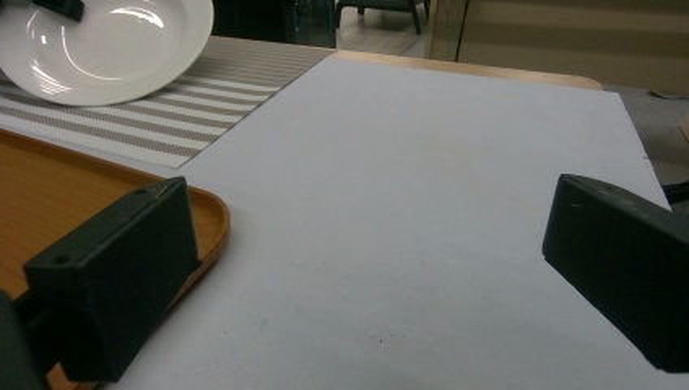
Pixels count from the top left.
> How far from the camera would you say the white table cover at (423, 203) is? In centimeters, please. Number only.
21.2
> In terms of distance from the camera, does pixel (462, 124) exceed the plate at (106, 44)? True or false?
false
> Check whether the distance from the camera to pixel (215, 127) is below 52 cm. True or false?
true
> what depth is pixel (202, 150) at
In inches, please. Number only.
10.4
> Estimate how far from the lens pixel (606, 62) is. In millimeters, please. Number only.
1280
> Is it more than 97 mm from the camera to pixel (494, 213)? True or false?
true
